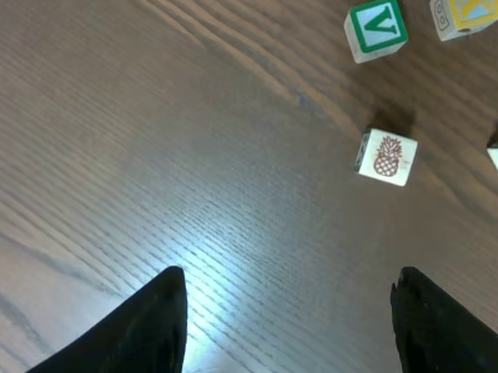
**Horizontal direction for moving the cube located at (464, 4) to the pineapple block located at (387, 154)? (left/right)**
Left.

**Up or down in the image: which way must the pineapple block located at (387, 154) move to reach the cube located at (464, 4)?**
Up.

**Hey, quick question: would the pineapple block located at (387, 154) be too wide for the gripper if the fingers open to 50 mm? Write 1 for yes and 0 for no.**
0

